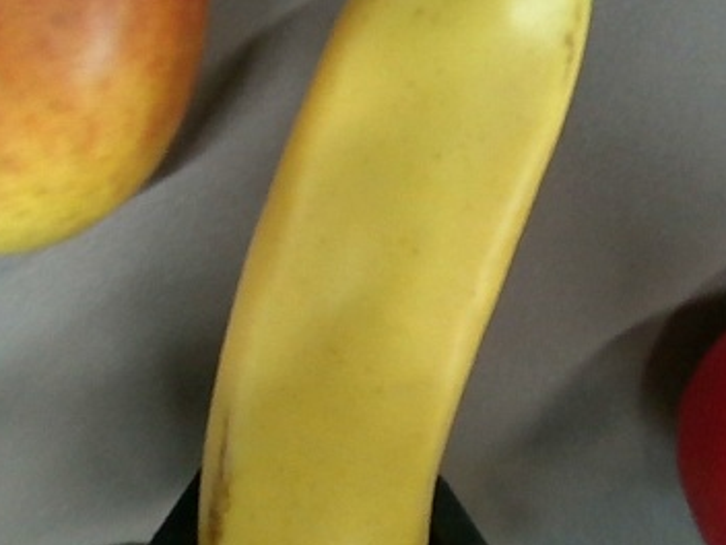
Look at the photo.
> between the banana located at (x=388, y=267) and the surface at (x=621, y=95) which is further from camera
The surface at (x=621, y=95).
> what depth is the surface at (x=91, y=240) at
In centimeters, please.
15.6 centimeters.
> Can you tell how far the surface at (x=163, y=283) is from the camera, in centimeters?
16.1 centimeters.
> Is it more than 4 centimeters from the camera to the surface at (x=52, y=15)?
Yes.
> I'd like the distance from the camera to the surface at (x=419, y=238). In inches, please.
4.0 inches.
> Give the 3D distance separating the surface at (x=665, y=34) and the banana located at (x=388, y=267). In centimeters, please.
9.5 centimeters.
